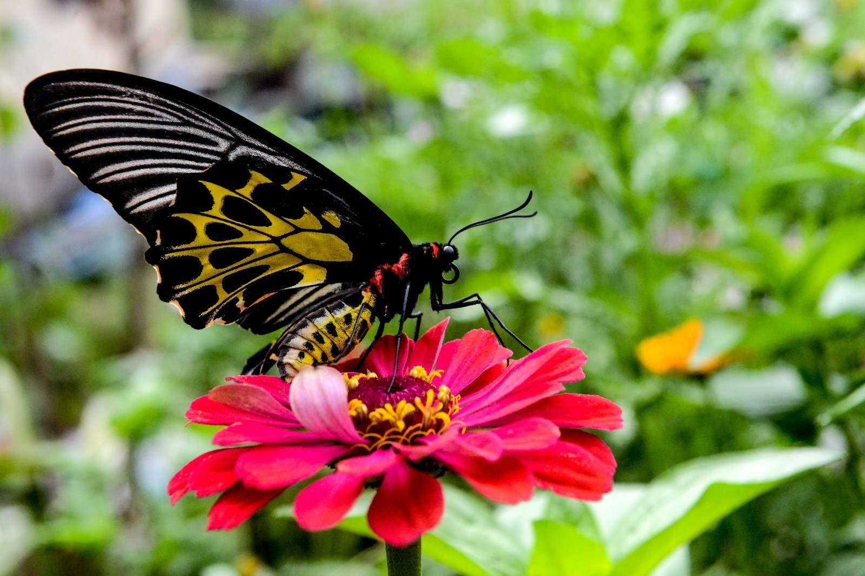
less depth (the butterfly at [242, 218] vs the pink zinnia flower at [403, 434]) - The pink zinnia flower
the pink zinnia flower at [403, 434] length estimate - 7 cm
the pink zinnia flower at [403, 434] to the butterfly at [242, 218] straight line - 6 cm
